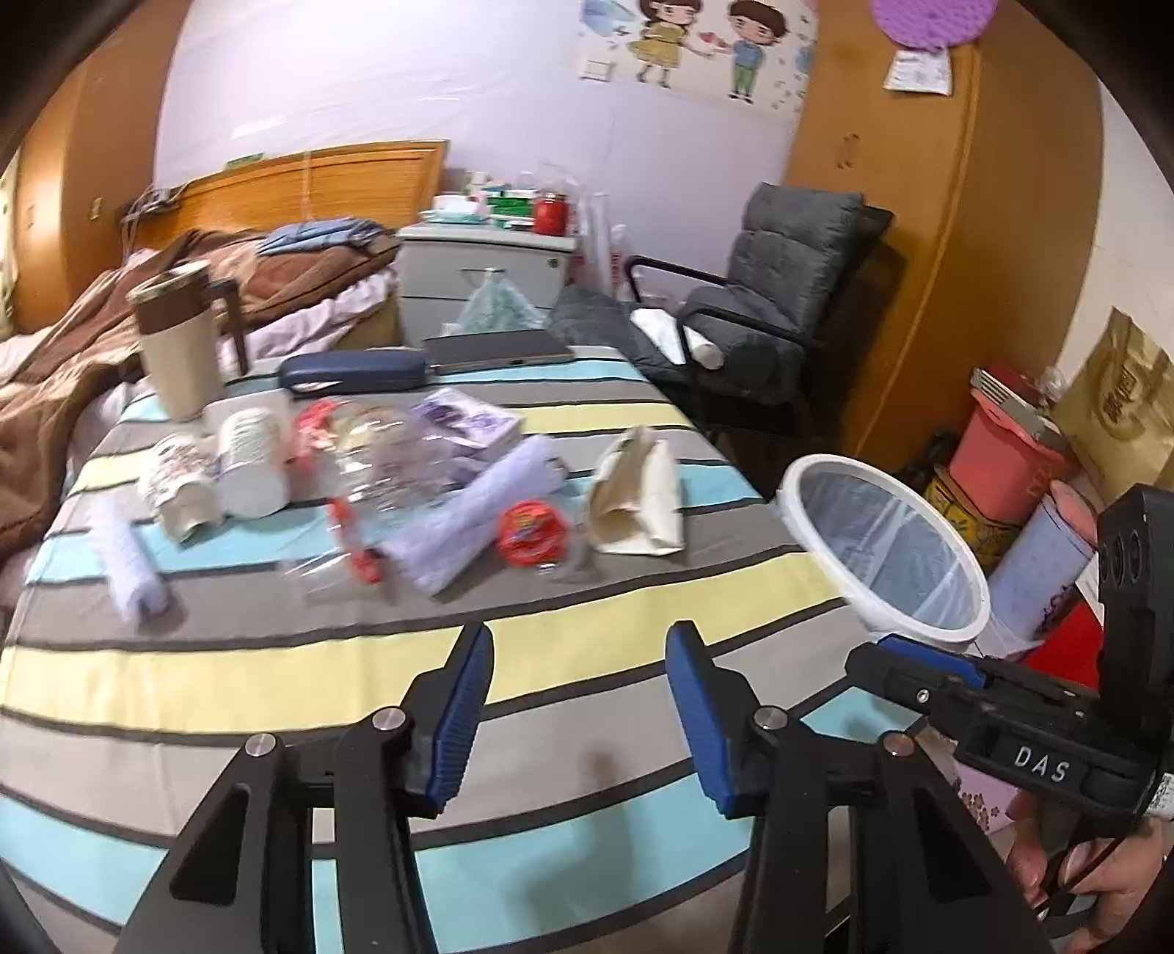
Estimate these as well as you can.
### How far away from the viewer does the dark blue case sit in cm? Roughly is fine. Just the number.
34

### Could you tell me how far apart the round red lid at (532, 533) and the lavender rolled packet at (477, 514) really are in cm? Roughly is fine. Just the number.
3

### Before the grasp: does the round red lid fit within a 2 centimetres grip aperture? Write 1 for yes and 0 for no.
0

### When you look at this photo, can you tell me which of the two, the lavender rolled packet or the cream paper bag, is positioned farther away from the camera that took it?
cream paper bag

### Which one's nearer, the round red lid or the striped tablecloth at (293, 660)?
striped tablecloth

